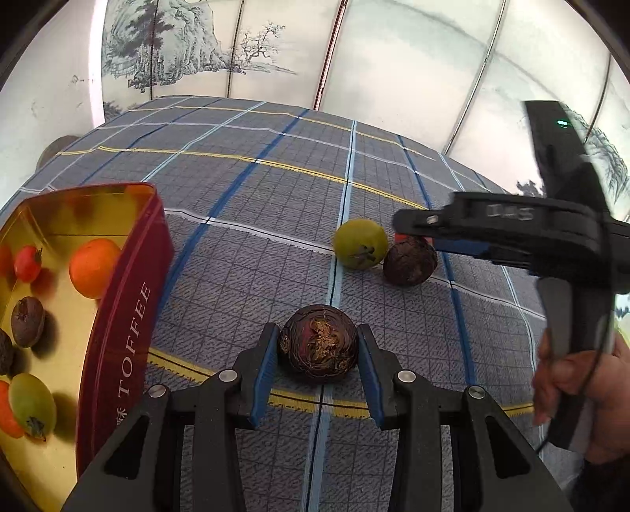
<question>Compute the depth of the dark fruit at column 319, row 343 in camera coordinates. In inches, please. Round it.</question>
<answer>Roughly 4 inches from the viewpoint.</answer>
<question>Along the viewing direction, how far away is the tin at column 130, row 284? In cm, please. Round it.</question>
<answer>9 centimetres or so.</answer>
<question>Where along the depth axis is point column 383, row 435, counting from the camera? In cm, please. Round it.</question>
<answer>Approximately 10 centimetres.</answer>
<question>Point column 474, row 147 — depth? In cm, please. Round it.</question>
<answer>Point column 474, row 147 sits about 66 centimetres away.</answer>
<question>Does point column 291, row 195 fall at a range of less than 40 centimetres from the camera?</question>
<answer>yes</answer>
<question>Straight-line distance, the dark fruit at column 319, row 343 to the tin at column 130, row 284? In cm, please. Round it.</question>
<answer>roughly 9 centimetres</answer>
